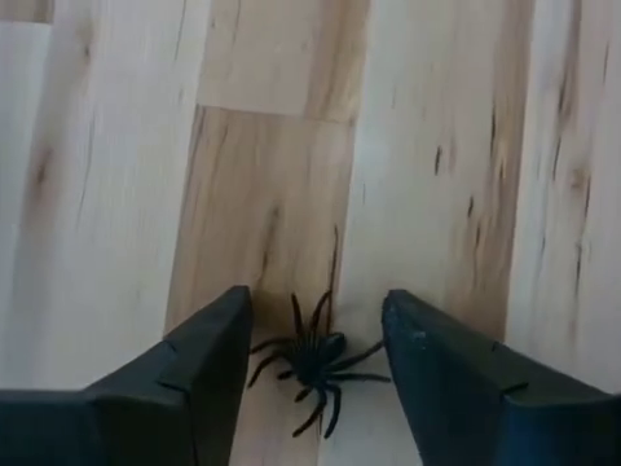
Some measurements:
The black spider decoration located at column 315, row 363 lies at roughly 3.6 in from the camera.
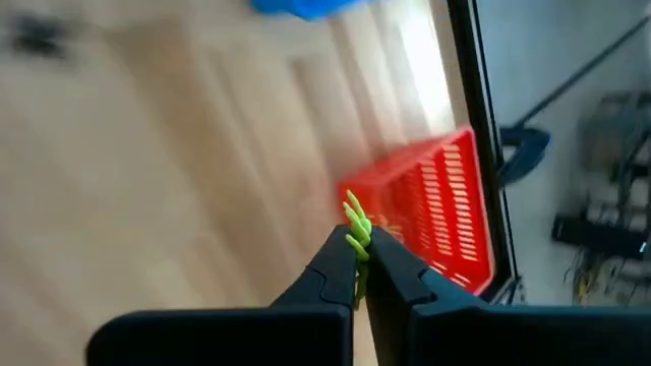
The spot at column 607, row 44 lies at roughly 112.3 in from the camera.
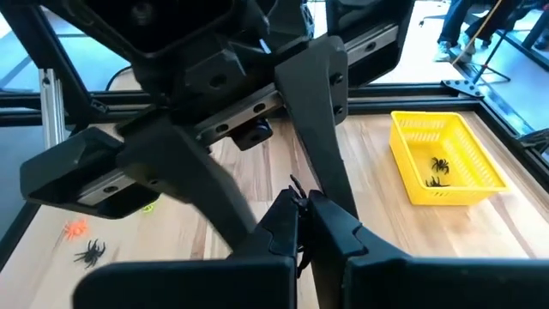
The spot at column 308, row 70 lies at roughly 4.2 in from the camera.
